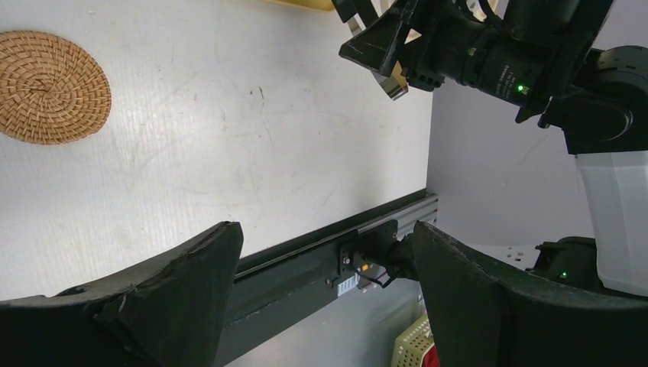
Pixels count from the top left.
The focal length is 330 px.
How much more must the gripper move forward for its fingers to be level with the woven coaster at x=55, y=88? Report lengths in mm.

Roughly 177 mm

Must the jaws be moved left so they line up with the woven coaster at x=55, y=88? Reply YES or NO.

YES

